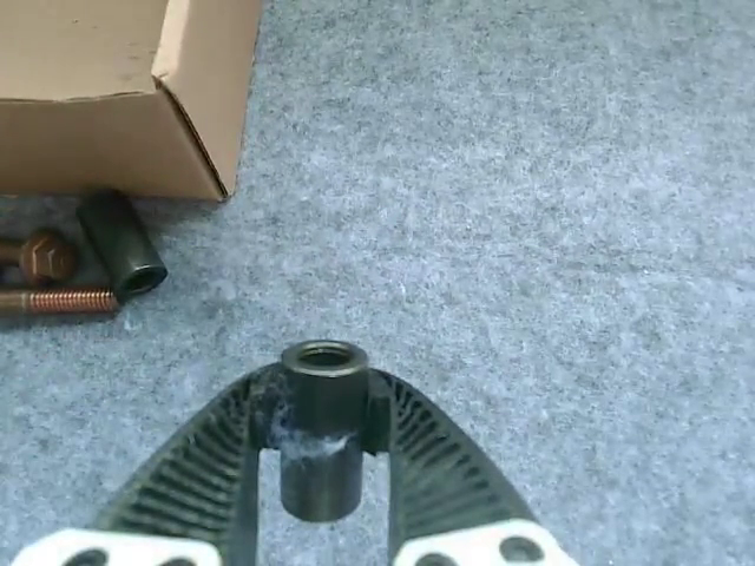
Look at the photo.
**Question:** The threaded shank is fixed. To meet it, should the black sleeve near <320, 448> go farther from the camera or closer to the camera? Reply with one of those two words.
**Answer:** farther

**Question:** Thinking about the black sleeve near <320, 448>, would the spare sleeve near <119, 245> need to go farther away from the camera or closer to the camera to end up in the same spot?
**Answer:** closer

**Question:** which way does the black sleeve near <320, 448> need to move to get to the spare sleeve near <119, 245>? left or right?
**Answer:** left

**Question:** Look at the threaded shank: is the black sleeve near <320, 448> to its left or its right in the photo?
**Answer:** right

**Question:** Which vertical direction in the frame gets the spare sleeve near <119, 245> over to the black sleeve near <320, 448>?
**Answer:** down

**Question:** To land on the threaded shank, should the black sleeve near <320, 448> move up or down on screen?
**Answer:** up

